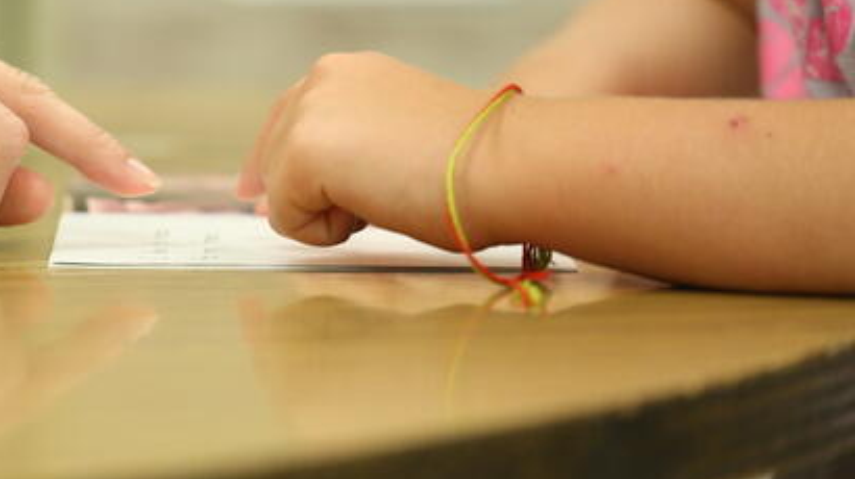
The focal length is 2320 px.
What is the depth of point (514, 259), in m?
0.74
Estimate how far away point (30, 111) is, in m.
0.79
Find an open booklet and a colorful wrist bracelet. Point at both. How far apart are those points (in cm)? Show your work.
Open booklet: at (232, 238), depth ≈ 80.6 cm
Colorful wrist bracelet: at (457, 228), depth ≈ 71.5 cm
Difference across the image ≈ 6.8 cm
Depth difference = 80.6 - 71.5 = 9.1 cm
Distance = sqrt(difference across the image^2 + depth difference^2) = sqrt(6.8^2 + 9.1^2) = 11.4 cm
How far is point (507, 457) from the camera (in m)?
0.53
